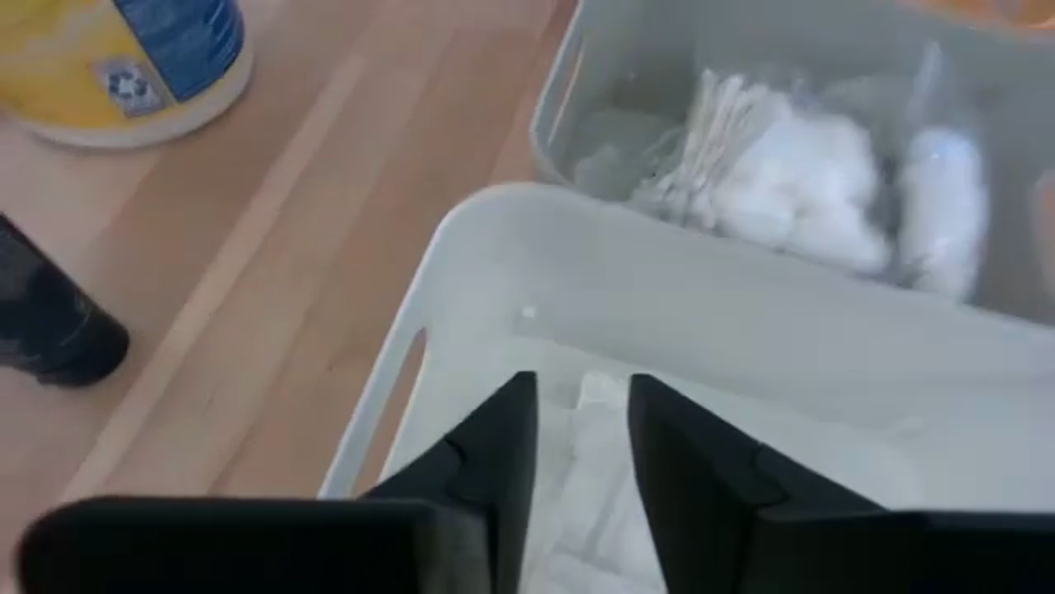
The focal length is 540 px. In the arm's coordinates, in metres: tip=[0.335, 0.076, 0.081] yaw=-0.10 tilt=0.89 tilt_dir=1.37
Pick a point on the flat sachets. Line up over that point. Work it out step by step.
Flat sachets: at (576, 485)
Going straight down, the gripper lands at: (532, 487)
Error right in the picture ≈ 0.013 m
Error up in the picture ≈ -0.002 m
Picture right, in the arm's axes = (cos(yaw), sin(yaw)) = (cos(-0.10), sin(-0.10)) = (0.995, -0.100)
Picture up, in the arm's axes = (-sin(yaw), cos(yaw)) = (0.100, 0.995)
Move = error right · picture right + error up · picture up = 0.013 · (0.995, -0.100) + (-0.002) · (0.100, 0.995) = (0.013, -0.003) m
Goal = tip + move = (0.335, 0.076) + (0.013, -0.003) = (0.348, 0.073) m
Distance to move = √(0.013² + (-0.003)²) = 0.013 m
Lined up already (within 0.02 m)? 0.013 < 0.02, so yes
